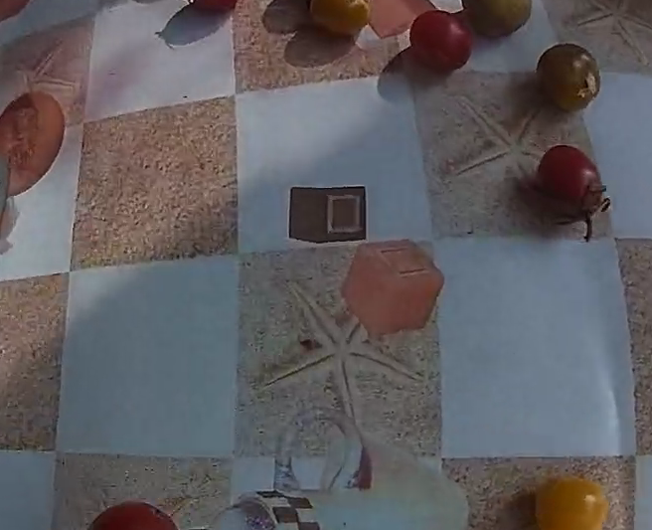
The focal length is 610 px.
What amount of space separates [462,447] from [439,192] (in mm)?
80

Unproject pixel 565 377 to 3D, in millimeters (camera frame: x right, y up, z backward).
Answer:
(74, -29, -173)

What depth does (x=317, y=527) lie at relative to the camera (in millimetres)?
167

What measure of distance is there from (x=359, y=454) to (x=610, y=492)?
0.079 metres

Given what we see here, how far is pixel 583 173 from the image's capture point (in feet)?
0.574

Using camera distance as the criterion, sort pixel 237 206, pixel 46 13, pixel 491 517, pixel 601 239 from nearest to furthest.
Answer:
pixel 491 517 → pixel 601 239 → pixel 237 206 → pixel 46 13

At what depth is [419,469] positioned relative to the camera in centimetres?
16.9

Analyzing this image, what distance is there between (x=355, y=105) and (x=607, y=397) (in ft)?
0.412

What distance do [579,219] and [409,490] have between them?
3.79 inches

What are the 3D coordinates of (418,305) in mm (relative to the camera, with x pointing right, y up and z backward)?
(29, -11, -187)

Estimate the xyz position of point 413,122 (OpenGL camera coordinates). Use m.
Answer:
(0.033, 0.049, -0.209)

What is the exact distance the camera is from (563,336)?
0.584 ft

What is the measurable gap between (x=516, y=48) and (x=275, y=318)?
0.453 feet

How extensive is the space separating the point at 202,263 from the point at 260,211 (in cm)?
2.6

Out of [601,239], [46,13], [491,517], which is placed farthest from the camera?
[46,13]

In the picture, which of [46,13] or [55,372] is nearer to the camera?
[55,372]

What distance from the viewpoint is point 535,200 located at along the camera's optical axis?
19.4 cm

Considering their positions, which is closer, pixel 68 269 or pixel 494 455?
pixel 494 455

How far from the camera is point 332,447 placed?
0.573 ft

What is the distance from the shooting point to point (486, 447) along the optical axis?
0.169m

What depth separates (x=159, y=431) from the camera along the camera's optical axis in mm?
183

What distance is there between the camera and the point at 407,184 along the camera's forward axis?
20.1 centimetres

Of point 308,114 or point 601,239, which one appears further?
point 308,114
